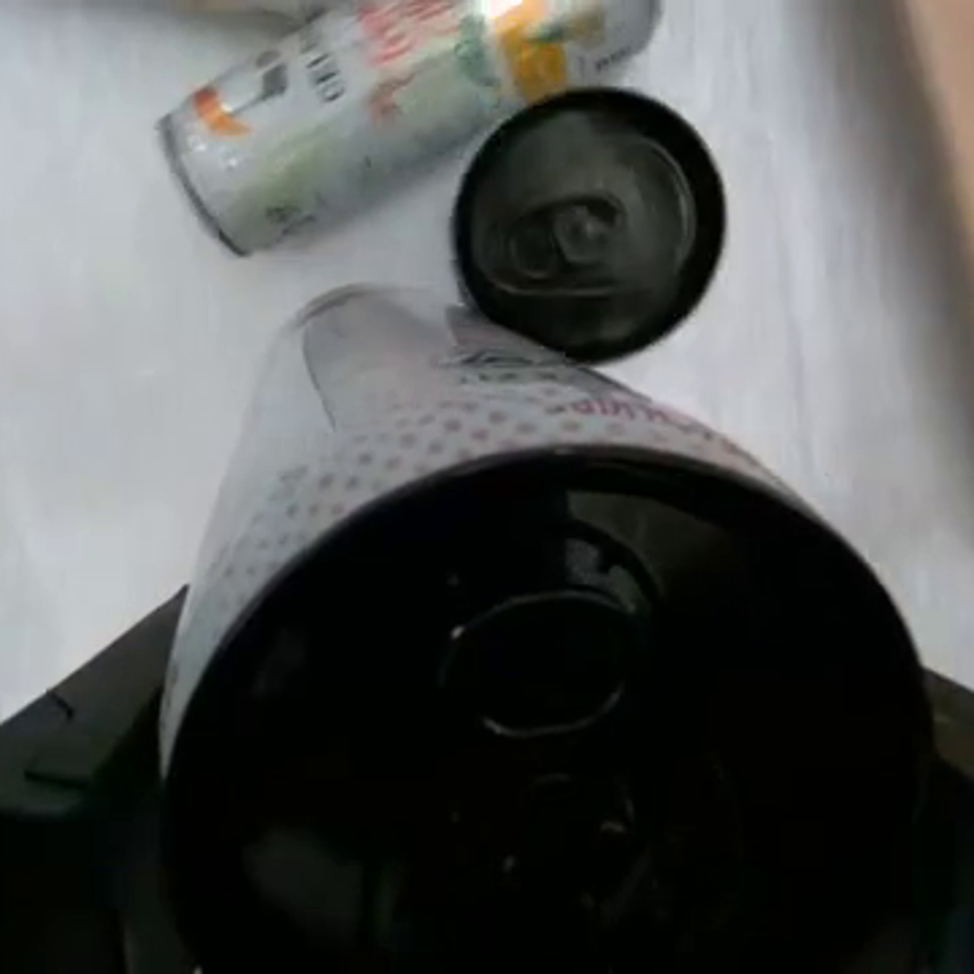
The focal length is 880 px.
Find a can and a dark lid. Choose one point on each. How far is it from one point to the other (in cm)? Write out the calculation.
Can: at (545, 731), depth ≈ 7.4 cm
Dark lid: at (588, 215), depth ≈ 17.4 cm
Difference in the image plane ≈ 7.9 cm
Depth difference = 17.4 − 7.4 = 10.0 cm
Straight-line distance = √(difference in the image plane² + depth difference²) = √(7.9² + 10.0²) = 12.7 cm
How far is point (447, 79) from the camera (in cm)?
26.3
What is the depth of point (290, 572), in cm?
6.8
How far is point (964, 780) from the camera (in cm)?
6.2
